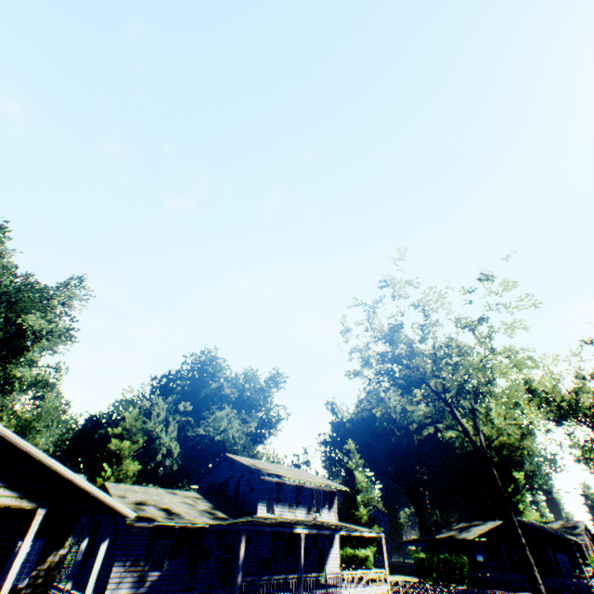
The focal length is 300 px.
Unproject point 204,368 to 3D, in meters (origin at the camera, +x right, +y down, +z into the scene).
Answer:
(-15.61, 12.00, 50.19)

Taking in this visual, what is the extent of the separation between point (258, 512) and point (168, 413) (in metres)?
22.4

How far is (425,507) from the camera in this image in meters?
75.4

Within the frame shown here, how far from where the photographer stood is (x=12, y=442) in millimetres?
10570

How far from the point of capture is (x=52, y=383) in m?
36.4

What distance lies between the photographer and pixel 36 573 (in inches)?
518

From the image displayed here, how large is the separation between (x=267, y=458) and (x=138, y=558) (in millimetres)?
48670

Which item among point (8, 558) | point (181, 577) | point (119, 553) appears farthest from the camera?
point (181, 577)

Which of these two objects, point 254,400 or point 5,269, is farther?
point 254,400

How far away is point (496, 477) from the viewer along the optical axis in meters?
21.1

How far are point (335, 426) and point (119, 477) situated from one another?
166 ft

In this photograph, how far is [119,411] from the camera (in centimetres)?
4212

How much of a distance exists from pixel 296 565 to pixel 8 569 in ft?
64.5

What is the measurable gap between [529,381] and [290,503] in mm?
37665

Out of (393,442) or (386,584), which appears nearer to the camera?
(386,584)

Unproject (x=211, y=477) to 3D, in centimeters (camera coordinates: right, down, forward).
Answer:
(-883, 1856, 3053)

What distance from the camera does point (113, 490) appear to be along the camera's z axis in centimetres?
2089

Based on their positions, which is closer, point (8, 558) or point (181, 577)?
point (8, 558)

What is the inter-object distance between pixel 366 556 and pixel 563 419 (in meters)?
33.0

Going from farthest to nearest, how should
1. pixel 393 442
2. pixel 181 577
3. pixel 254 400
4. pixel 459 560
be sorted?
1. pixel 393 442
2. pixel 254 400
3. pixel 459 560
4. pixel 181 577

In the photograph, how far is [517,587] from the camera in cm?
3450

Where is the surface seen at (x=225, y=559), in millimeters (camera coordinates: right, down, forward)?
(-5135, 18718, 21203)

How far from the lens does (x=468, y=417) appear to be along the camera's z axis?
6500 cm
